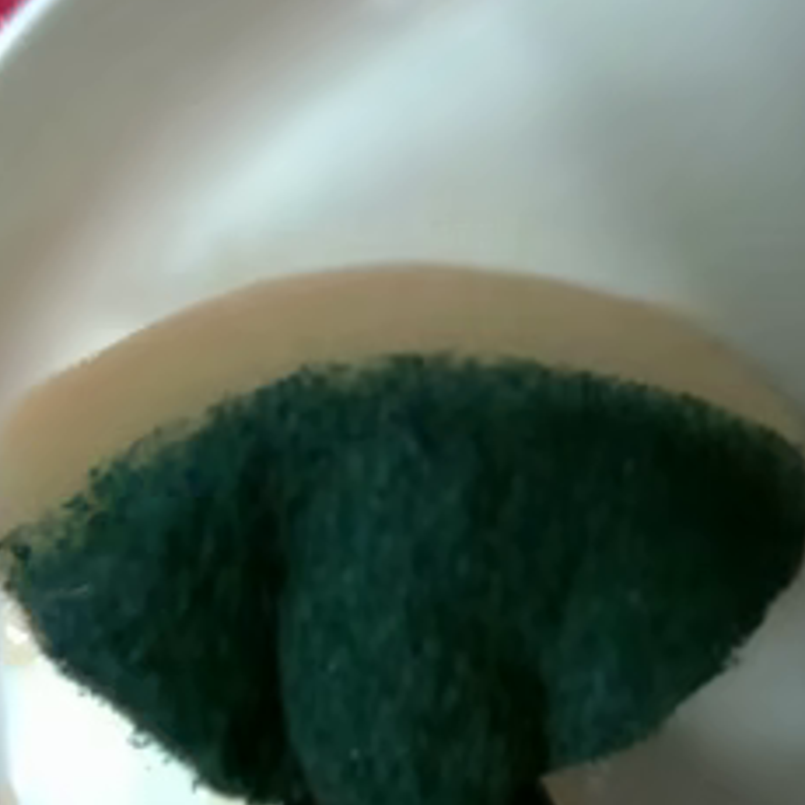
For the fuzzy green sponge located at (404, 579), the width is 4.2 centimeters.
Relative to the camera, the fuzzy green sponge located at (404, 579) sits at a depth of 7.9 centimeters.
